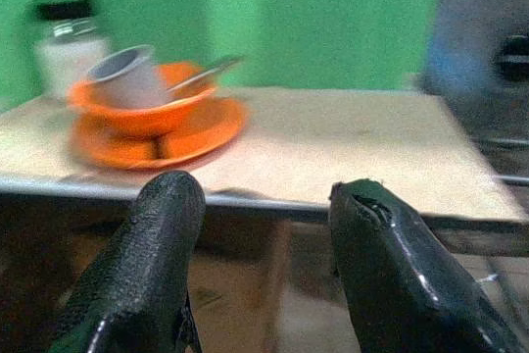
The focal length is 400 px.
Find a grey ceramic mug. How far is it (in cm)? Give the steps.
Location: (127, 80)
Endpoints: (99, 93), (158, 71)
Size in pixels = √((158 - 99)² + (93 - 71)²) = 63 px
Physical size ≈ 6.9 cm
Distance from the camera = focal length × physical size / size in pixels = 400 × 6.9 / 63 = 43.8 cm
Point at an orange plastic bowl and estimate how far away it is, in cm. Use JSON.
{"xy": [156, 122], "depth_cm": 42.9}
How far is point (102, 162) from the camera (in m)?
0.418
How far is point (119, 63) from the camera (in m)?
0.473
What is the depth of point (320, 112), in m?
0.558
